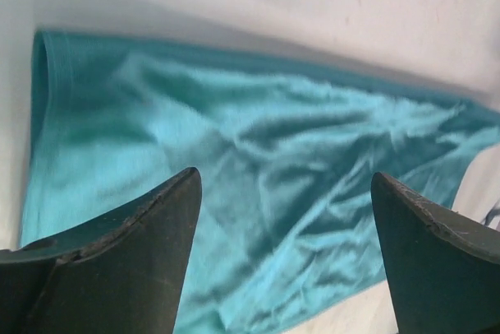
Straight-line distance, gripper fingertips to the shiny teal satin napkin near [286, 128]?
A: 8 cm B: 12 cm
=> A
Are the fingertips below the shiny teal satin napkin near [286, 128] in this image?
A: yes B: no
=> A
